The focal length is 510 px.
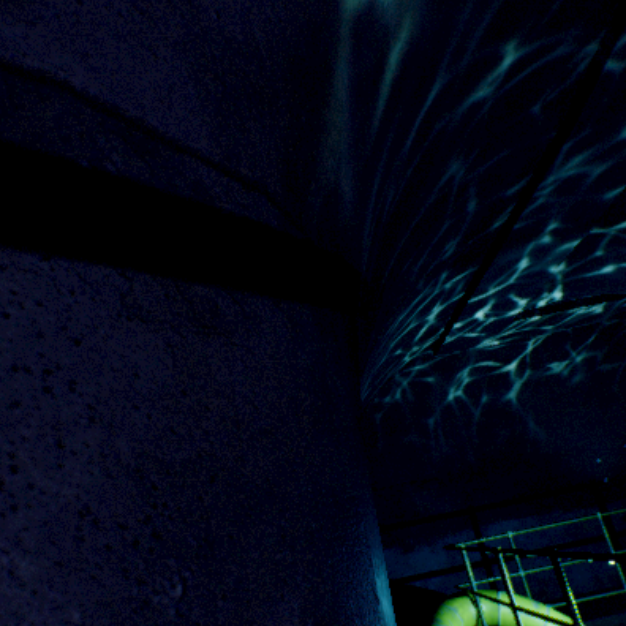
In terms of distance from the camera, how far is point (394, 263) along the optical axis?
3.06m

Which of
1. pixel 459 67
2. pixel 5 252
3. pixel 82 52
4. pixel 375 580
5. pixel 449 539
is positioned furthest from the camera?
pixel 449 539

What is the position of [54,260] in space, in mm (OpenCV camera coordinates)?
(-301, -58, 589)

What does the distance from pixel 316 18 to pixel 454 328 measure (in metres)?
5.52

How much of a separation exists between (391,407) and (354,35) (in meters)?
7.08

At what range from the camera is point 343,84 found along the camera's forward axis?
4.23ft

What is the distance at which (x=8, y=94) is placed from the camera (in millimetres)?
618

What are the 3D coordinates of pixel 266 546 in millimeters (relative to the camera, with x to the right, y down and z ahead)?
(-66, 331, 674)

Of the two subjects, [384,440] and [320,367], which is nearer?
[320,367]

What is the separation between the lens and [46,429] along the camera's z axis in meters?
0.51

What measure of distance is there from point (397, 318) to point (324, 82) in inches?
144

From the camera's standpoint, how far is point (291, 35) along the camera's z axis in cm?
107

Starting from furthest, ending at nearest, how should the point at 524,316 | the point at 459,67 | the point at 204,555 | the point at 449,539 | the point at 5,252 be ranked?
1. the point at 449,539
2. the point at 524,316
3. the point at 459,67
4. the point at 204,555
5. the point at 5,252

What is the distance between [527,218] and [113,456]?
436 centimetres

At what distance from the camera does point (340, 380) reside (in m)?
1.11

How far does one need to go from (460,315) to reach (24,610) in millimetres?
5899

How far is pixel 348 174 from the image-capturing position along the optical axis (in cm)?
134

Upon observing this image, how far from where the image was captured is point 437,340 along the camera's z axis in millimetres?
6977

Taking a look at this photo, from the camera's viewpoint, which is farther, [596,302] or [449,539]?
[449,539]

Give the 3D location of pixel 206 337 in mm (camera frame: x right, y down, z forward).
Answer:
(-155, 40, 729)

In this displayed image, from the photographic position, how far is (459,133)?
2.81 m

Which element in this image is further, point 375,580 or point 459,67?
point 459,67

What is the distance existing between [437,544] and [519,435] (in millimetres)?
2261
